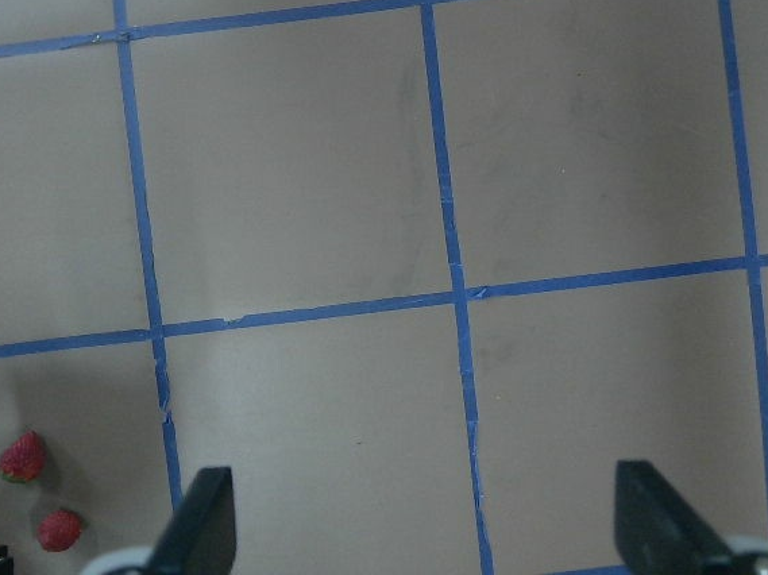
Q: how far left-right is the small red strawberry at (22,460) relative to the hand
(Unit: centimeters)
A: 28.3 centimeters left.
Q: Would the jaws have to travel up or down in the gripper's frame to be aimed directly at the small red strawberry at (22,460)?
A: Down.
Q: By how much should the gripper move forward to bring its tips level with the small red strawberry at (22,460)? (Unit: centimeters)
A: 30.1 centimeters.
